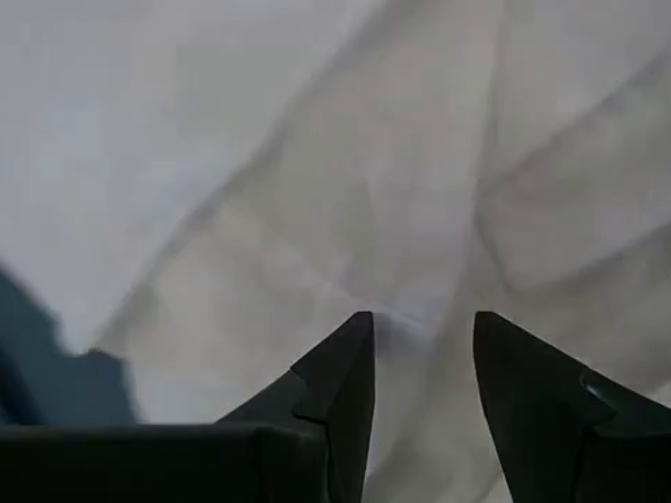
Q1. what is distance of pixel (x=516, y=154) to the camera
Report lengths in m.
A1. 0.111 m

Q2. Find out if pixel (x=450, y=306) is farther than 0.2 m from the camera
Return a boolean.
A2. false

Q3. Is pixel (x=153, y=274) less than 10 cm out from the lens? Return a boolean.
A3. false

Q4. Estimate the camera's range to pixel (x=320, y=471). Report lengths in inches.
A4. 2.2 in

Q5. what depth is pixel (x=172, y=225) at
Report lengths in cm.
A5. 14.8 cm

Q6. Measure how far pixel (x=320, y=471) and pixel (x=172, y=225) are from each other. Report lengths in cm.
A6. 11.1 cm

